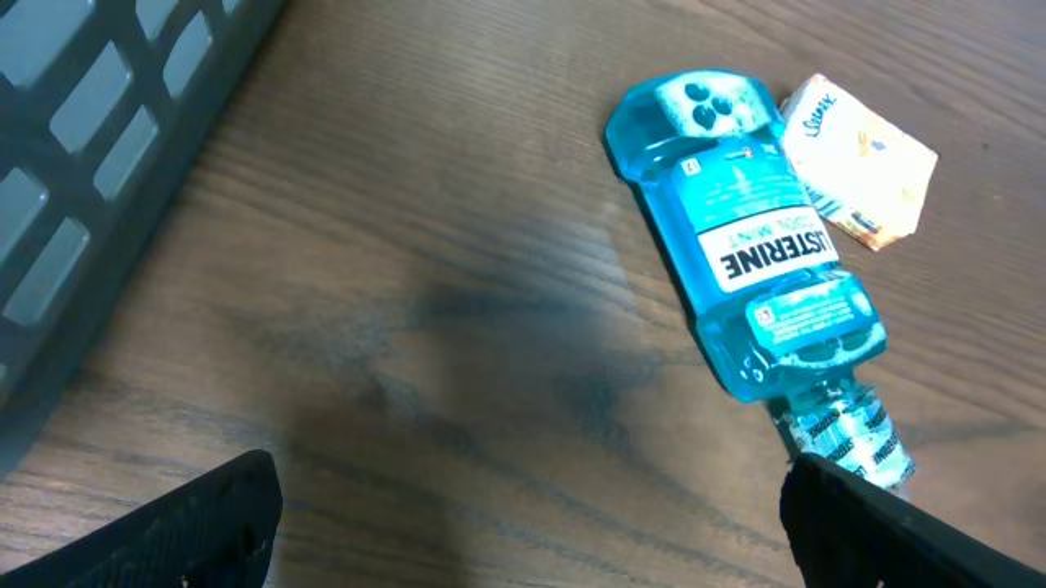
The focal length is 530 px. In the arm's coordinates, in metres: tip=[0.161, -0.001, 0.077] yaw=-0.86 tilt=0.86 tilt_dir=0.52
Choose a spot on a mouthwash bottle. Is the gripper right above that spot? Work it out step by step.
Mouthwash bottle: pixel (786, 325)
Spot straight below the gripper: (461, 494)
Gap right in the picture ≈ 0.107 m
Gap up in the picture ≈ 0.057 m
Picture right, in the arm's axes = (cos(yaw), sin(yaw)) = (cos(-0.86), sin(-0.86)) = (0.652, -0.758)
Picture up, in the arm's axes = (-sin(yaw), cos(yaw)) = (0.758, 0.652)
Move = gap right × picture right + gap up × picture up = 0.107 × (0.652, -0.758) + 0.057 × (0.758, 0.652) = (0.113, -0.044) m
Target = tip + move = (0.161, -0.001) + (0.113, -0.044) = (0.274, -0.045) m
Distance to move = √(0.113² + (-0.044)²) = 0.121 m
Lined up (within 0.02 m)? 0.121 ≥ 0.02, so no
